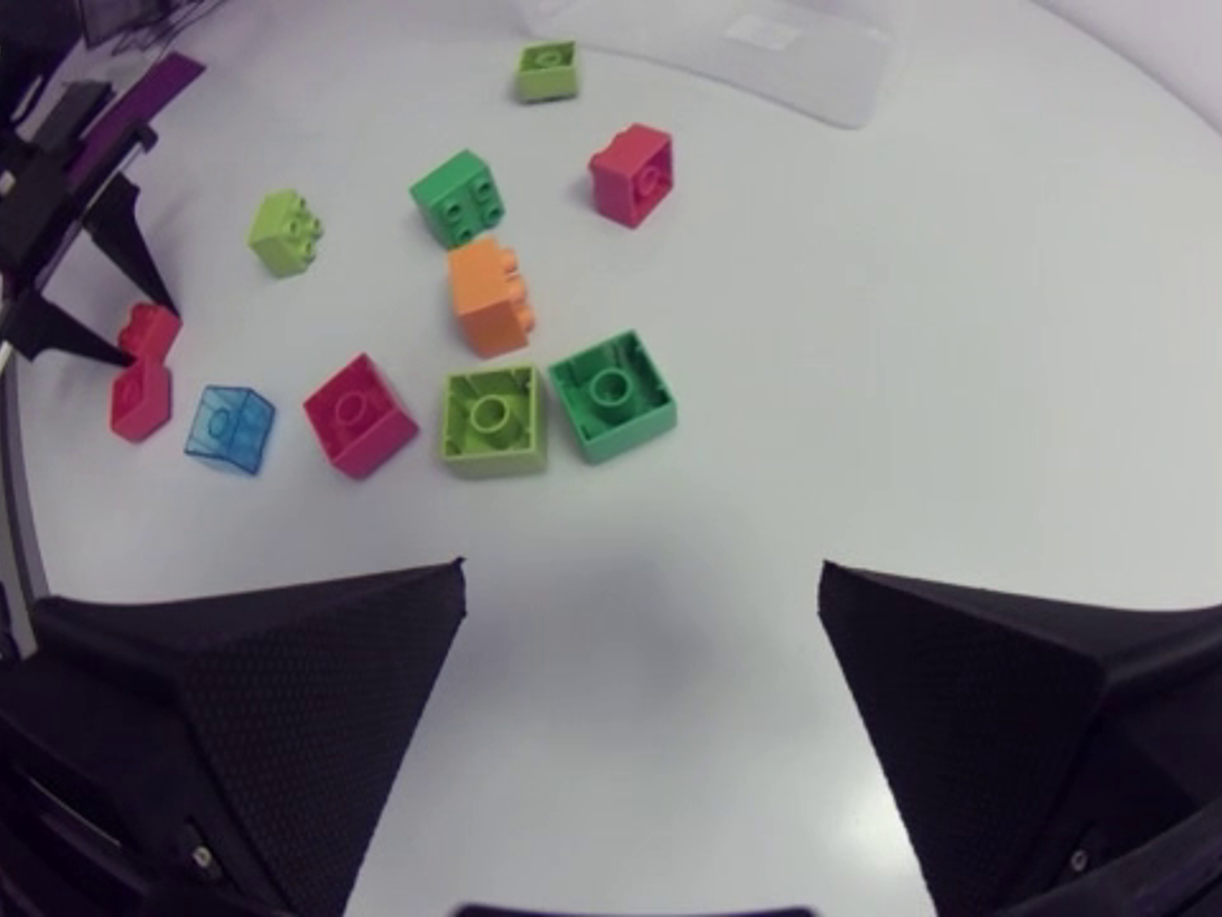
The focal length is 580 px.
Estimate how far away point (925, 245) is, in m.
0.23
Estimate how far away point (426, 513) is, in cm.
19.4
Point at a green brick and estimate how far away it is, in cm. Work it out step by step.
Location: (617, 403)
Opposite edges: (592, 347), (637, 444)
Size in the image = √((637 − 592)² + (444 − 347)²) = 107 px
True size ≈ 3.7 cm
Distance from the camera = focal length × true size ÷ size in the image = 580 × 3.7 ÷ 107 = 20.1 cm
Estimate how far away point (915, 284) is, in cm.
22.0
